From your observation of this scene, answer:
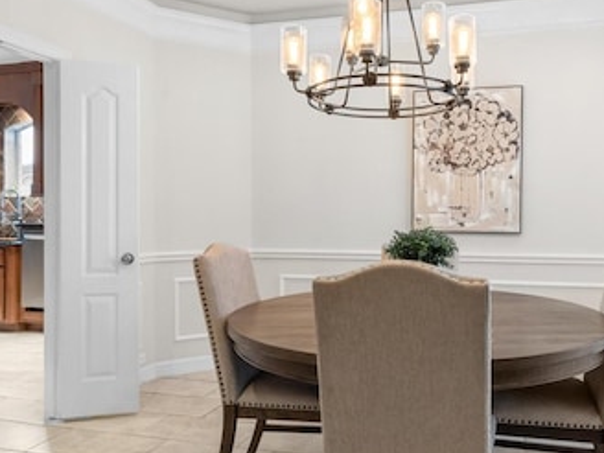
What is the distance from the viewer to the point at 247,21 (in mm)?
4496

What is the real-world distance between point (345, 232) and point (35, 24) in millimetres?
2305

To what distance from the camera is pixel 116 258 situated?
3.65 m

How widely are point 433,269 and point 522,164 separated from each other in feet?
8.71

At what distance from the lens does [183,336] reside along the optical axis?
14.6ft

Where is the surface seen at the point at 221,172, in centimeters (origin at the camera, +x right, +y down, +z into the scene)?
(-58, -41, 452)

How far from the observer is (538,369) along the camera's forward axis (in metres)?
1.70

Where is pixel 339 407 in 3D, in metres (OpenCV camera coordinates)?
(0.11, 0.50, 1.63)

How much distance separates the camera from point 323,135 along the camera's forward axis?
4.40 metres

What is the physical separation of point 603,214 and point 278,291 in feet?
7.87

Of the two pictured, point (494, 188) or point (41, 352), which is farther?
point (41, 352)

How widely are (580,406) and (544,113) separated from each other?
2.35 meters

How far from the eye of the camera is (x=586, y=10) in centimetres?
362

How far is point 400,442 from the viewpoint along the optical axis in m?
1.59

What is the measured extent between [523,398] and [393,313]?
89 centimetres

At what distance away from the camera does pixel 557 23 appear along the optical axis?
3709mm

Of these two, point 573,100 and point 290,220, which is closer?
point 573,100

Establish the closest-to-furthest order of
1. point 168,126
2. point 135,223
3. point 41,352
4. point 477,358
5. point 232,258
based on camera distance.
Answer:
point 477,358
point 232,258
point 135,223
point 168,126
point 41,352

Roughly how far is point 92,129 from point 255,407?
2.06 m

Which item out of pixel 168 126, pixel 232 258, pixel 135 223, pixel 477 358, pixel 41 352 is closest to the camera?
pixel 477 358

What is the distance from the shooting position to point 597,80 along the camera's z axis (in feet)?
11.9

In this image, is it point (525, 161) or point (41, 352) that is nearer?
point (525, 161)

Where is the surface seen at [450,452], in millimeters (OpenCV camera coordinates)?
(403, 609, 1557)
